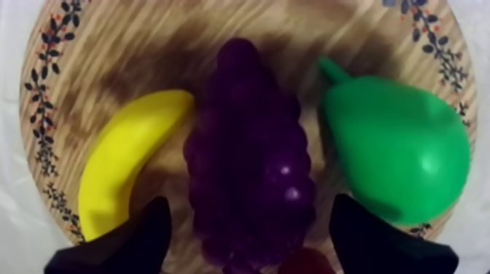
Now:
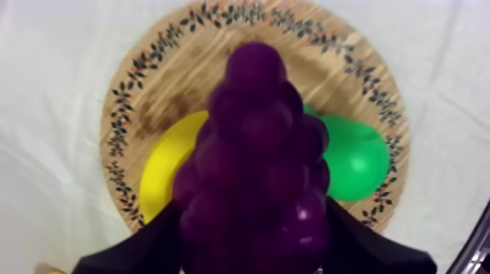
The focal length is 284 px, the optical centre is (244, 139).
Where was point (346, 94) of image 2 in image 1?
[388, 41]
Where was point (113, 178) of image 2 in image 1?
[55, 205]
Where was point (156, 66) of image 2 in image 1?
[72, 35]
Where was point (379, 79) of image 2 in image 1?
[436, 17]
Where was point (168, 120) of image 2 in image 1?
[104, 114]
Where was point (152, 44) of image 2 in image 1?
[64, 3]
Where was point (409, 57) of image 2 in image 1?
out of view
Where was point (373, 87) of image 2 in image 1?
[428, 29]
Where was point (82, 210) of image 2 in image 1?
[37, 241]
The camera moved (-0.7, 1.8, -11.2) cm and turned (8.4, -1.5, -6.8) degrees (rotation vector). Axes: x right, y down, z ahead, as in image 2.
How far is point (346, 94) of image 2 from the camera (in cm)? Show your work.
In image 1: (388, 41)
Lens distortion: too large to triangulate
Depth by eye ≈ 24.9 cm
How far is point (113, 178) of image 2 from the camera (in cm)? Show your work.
In image 1: (55, 205)
Lens distortion: too large to triangulate
Depth by eye ≈ 29.6 cm
